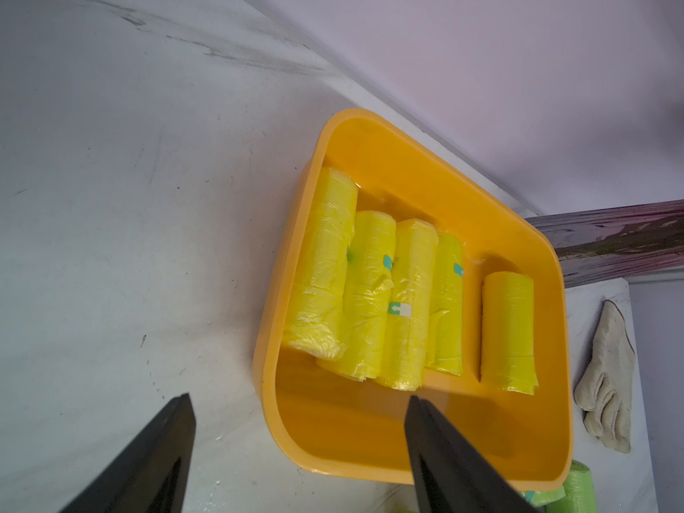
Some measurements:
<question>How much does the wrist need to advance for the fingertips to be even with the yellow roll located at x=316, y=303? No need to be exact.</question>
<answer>Around 0.10 meters forward.</answer>
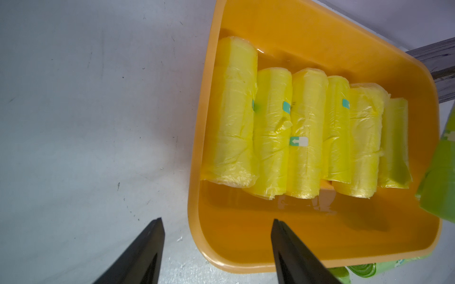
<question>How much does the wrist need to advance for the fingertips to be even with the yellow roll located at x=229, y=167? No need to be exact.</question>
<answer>Around 0.05 meters forward.</answer>
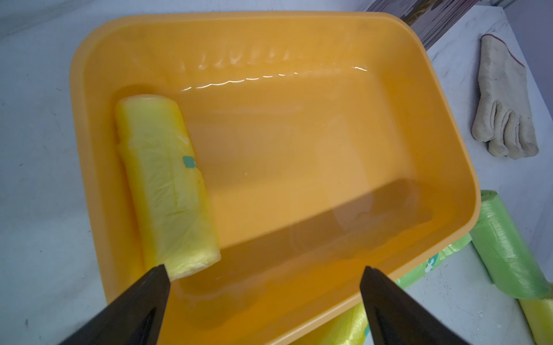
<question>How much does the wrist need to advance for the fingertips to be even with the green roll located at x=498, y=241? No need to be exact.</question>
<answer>Around 0.13 meters forward.</answer>
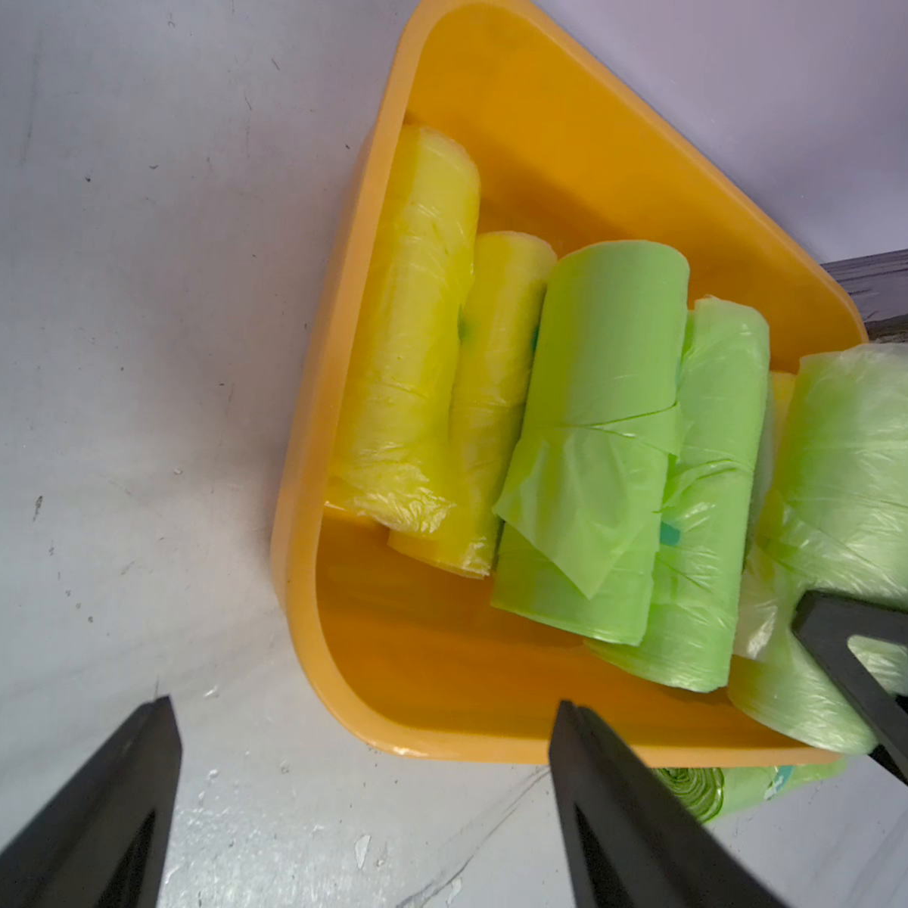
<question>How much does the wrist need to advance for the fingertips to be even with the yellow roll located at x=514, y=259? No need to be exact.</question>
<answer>Around 0.15 meters forward.</answer>
